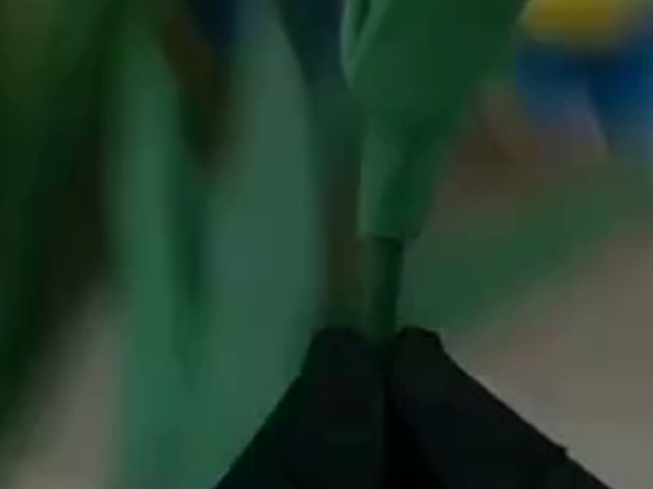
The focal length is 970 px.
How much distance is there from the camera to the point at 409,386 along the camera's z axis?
88 mm

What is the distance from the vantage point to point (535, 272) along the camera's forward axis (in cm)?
17.6

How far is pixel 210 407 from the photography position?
18.7 cm

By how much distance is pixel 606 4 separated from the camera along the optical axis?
16.9 centimetres

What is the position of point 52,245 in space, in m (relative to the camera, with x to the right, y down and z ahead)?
(-0.056, 0.000, 0.194)

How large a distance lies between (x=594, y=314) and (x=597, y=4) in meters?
0.055

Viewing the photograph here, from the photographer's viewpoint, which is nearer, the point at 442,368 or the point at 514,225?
the point at 442,368

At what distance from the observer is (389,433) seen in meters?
0.082

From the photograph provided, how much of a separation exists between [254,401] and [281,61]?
64mm

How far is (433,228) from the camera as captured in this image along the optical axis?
17.9 centimetres

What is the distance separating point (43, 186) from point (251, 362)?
2.19 inches

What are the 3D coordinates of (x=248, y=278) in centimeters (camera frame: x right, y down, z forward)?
(-1.5, 0.6, 18.3)

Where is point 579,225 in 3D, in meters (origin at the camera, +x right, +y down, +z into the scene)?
(0.045, -0.004, 0.174)

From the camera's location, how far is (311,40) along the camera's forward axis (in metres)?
0.180

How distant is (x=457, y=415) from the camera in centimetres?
8.2

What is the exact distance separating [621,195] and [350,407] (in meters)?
0.104

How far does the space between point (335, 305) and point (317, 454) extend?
0.107 m

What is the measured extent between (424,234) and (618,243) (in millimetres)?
34

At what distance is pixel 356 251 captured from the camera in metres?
0.177

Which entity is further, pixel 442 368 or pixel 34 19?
pixel 34 19
